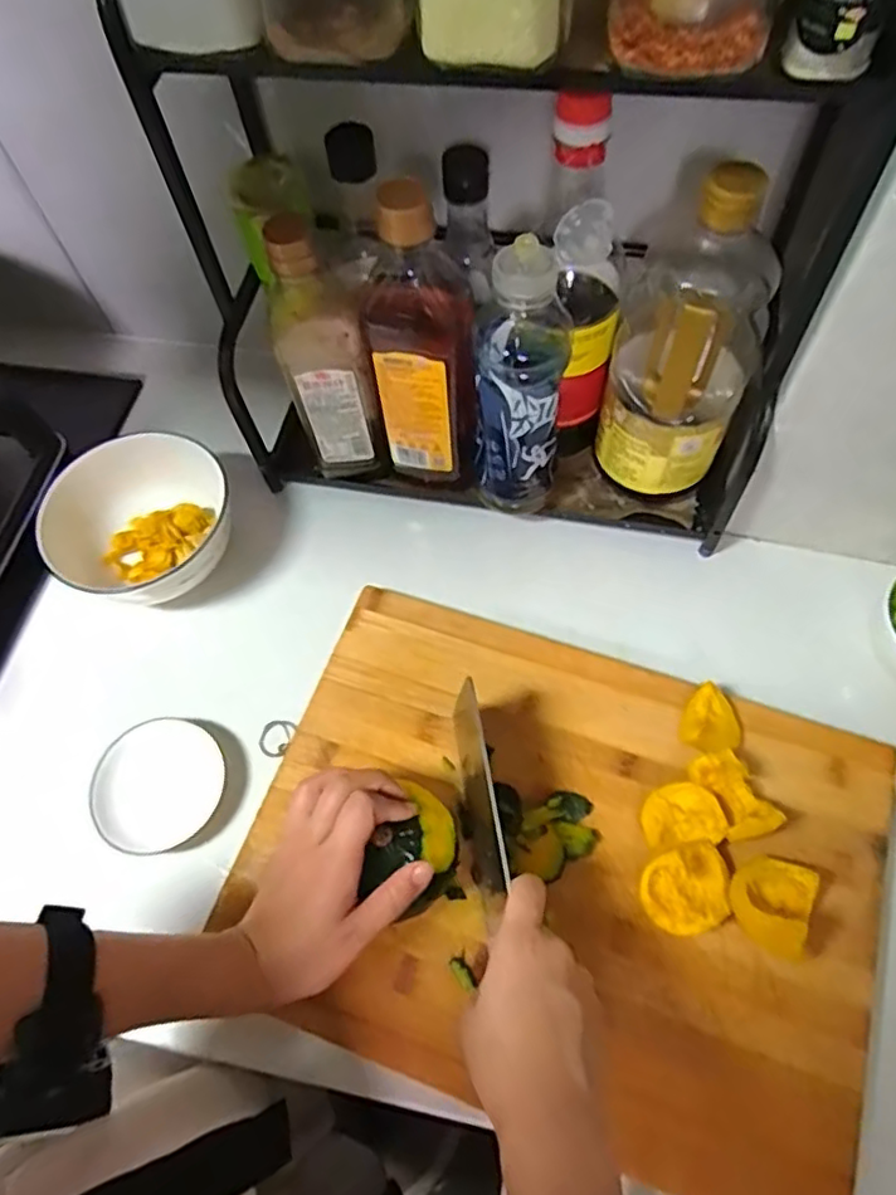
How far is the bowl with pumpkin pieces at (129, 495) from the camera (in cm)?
60.1
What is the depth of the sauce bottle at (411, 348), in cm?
53.2
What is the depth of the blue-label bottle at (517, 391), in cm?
52.2
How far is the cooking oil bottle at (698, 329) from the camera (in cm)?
50.3
